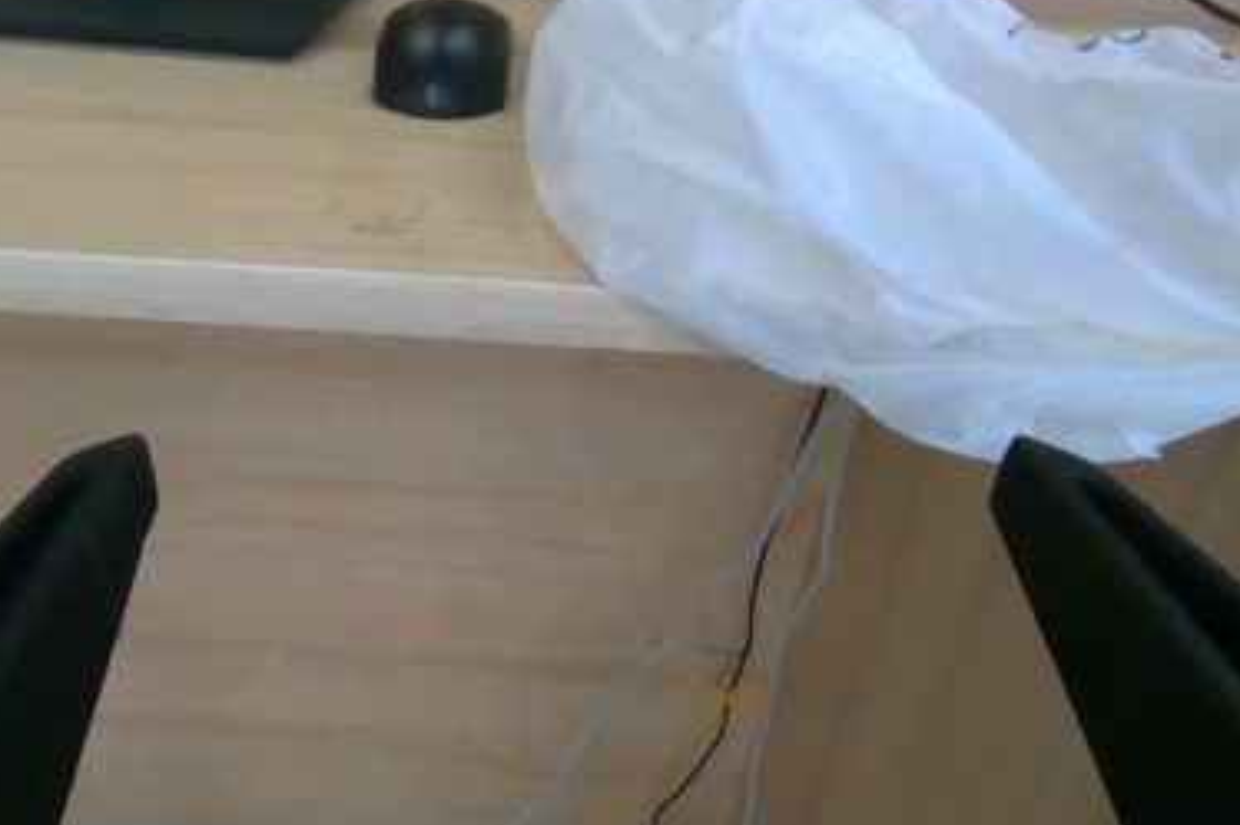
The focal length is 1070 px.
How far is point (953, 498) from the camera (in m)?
0.630
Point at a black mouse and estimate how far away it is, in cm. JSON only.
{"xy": [442, 74], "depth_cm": 39.4}
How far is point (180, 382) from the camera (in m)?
0.826
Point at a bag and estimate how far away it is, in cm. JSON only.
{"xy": [1052, 240], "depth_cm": 22.2}
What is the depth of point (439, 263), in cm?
30.1
